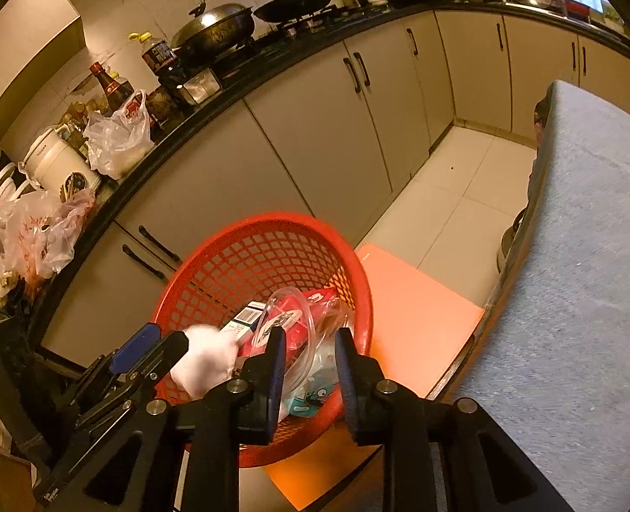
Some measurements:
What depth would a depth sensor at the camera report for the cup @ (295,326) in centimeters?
22.3 cm.
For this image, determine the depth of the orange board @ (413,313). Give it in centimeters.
31.6 cm.
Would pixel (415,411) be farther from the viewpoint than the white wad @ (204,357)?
No.
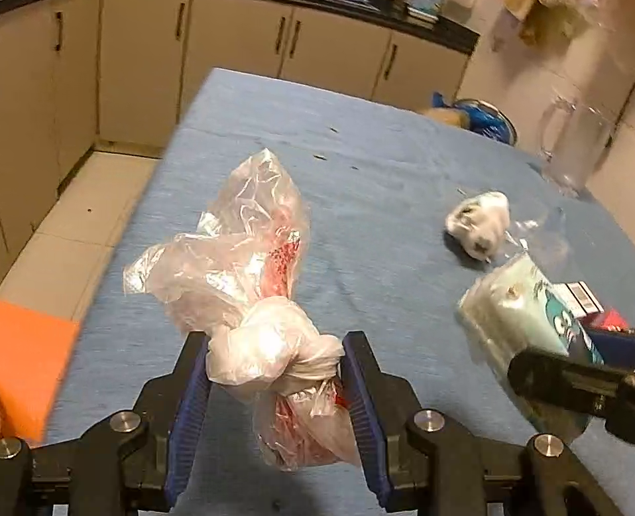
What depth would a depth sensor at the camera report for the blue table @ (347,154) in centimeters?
43.8 cm.
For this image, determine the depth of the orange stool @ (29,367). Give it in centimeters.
31.9 cm.
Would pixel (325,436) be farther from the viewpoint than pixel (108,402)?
No.
